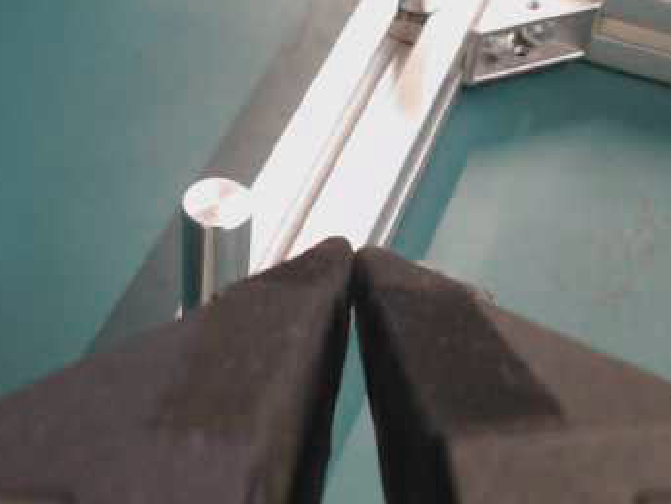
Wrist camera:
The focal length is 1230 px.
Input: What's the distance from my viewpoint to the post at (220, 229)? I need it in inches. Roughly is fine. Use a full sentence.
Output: The distance between the lens and the post at (220, 229) is 8 in.
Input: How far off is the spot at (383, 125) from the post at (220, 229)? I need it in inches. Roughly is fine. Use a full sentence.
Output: In the real scene, the post at (220, 229) and the spot at (383, 125) are separated by 5 in, point to point.
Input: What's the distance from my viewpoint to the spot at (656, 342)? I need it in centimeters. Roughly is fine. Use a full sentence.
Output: The range from the camera to the spot at (656, 342) is 31 cm.
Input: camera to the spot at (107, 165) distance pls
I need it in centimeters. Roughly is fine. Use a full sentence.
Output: The range from the camera to the spot at (107, 165) is 34 cm.
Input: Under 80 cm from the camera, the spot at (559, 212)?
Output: Yes.
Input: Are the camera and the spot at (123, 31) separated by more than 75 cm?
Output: No.
